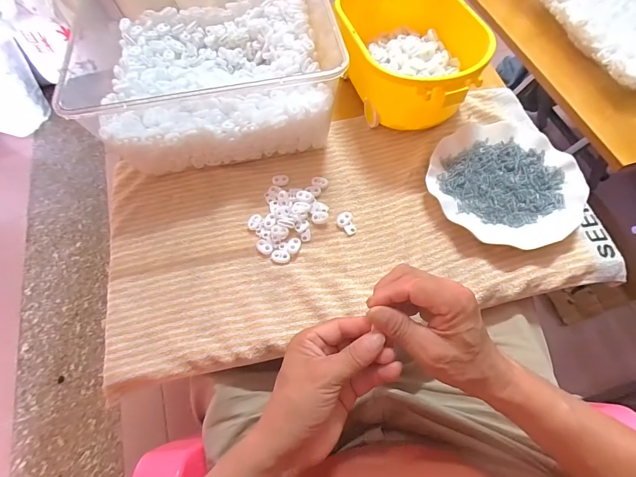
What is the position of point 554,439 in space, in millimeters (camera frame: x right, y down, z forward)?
(185, 157, 259)

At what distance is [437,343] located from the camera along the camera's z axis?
26.5cm

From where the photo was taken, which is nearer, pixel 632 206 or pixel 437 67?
pixel 437 67

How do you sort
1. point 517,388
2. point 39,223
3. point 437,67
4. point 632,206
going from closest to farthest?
1. point 517,388
2. point 437,67
3. point 632,206
4. point 39,223

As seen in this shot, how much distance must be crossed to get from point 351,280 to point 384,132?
0.231 metres

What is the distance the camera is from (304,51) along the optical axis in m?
0.449

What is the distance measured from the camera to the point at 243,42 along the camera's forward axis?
1.629 feet

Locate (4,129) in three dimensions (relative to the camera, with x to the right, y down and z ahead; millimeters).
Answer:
(-1170, -406, 1234)

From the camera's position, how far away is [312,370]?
0.270 m

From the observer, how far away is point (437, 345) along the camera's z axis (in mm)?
263

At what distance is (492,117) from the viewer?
19.10 inches

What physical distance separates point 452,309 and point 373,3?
49.0cm

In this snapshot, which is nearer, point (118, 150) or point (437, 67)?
point (118, 150)

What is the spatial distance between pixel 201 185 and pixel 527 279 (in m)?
0.421

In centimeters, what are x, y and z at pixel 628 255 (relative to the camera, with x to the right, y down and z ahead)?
(84.2, 4.6, 90.0)

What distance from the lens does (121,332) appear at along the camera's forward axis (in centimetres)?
37.0

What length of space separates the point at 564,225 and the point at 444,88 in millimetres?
214

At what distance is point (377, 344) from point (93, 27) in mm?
1505

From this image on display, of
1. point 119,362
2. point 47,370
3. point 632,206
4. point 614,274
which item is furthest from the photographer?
point 632,206

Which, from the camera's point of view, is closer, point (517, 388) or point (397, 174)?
point (517, 388)

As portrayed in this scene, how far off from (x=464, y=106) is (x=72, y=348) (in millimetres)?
1018

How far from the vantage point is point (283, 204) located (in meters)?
0.428

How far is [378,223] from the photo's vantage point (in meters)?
0.419
